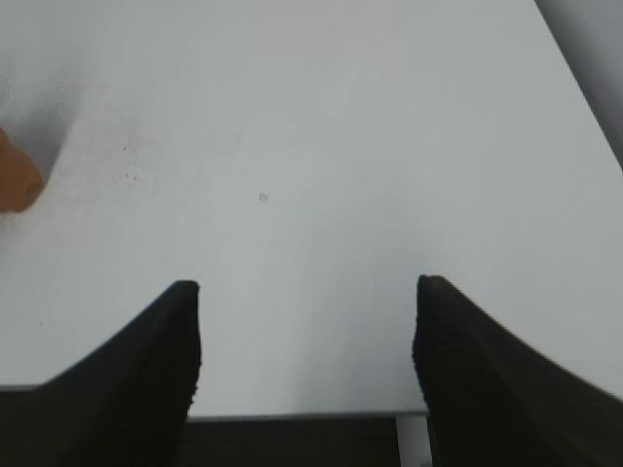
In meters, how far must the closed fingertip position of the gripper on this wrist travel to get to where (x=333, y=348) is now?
0.229

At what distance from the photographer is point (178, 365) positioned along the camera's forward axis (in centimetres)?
10.2

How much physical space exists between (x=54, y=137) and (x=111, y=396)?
0.472 metres

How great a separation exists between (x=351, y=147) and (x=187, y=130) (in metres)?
0.163

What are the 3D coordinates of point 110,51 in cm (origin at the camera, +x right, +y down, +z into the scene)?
(-23.3, -18.9, 55.2)

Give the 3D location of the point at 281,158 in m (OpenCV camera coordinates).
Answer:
(-0.030, -0.054, 0.445)

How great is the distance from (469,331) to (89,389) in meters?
0.066

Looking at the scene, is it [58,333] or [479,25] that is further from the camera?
[479,25]

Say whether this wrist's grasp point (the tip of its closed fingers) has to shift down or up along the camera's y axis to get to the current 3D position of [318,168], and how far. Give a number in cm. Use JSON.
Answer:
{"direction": "up", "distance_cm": 6.8}

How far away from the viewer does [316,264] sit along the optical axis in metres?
0.378

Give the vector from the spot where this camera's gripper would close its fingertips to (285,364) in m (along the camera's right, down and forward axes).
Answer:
(-0.018, 0.078, 0.213)

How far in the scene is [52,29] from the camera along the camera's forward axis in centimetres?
58.2

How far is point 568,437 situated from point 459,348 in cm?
3.1

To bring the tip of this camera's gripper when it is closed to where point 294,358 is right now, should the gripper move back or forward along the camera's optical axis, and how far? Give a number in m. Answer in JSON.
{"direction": "forward", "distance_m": 0.215}

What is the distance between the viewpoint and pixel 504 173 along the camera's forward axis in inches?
16.54

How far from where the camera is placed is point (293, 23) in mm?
567

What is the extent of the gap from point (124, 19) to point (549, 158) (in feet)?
1.657

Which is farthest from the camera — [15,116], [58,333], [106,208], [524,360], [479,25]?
[479,25]

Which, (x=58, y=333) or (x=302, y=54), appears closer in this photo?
(x=58, y=333)

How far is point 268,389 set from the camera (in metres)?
0.325

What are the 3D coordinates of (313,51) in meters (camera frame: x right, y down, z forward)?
(0.000, -0.184, 0.535)

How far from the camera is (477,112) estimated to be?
0.465 meters

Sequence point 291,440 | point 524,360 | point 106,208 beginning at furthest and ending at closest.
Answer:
1. point 106,208
2. point 291,440
3. point 524,360

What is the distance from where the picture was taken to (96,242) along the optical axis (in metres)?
0.399

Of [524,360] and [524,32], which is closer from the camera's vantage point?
[524,360]

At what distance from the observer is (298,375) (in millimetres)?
330

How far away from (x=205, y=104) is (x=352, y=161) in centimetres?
16.9
